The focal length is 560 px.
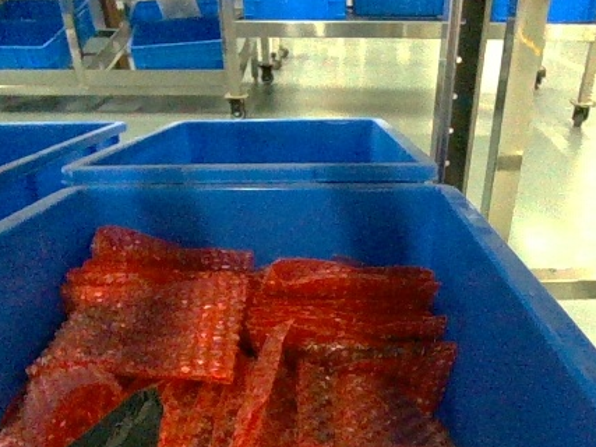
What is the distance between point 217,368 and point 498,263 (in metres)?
0.182

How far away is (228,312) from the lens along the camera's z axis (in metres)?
0.402

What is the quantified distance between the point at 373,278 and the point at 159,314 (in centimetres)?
16.0

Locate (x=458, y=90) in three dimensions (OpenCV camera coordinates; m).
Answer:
(0.213, -0.176, 0.751)

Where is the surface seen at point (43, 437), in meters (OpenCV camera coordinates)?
(-0.131, 0.111, 0.287)

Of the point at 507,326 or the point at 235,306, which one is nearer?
the point at 507,326

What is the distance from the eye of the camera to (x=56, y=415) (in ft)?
0.970

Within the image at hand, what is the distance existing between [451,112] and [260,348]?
505 millimetres

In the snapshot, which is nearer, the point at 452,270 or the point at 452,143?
the point at 452,270

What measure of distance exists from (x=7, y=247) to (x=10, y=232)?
1.1cm

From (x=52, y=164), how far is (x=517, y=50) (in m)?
0.590

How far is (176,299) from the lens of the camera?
1.381 feet

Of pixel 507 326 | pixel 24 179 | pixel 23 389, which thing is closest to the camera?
pixel 507 326

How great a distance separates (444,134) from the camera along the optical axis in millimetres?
782

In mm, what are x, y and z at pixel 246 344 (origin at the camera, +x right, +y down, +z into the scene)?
(-37, 87, 398)

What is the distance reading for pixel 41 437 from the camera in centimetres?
28.7

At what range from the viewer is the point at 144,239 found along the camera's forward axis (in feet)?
1.580

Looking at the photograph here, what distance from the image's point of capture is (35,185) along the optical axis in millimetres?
666

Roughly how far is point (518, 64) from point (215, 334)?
549 millimetres

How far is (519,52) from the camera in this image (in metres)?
0.708

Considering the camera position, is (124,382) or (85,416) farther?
(124,382)

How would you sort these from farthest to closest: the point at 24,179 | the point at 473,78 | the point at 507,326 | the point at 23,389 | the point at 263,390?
1. the point at 473,78
2. the point at 24,179
3. the point at 23,389
4. the point at 263,390
5. the point at 507,326

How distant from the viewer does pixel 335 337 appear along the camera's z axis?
1.313 feet
